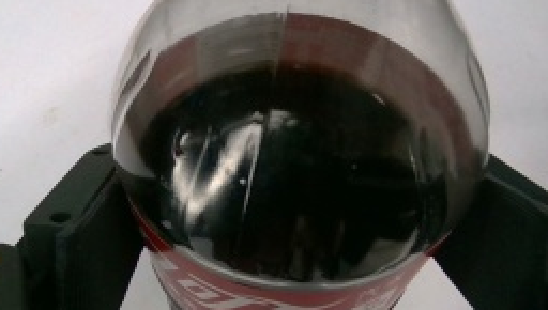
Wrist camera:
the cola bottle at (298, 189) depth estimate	70 mm
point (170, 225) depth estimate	74 mm
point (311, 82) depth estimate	70 mm
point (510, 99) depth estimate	284 mm
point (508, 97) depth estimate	286 mm
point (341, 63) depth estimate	70 mm
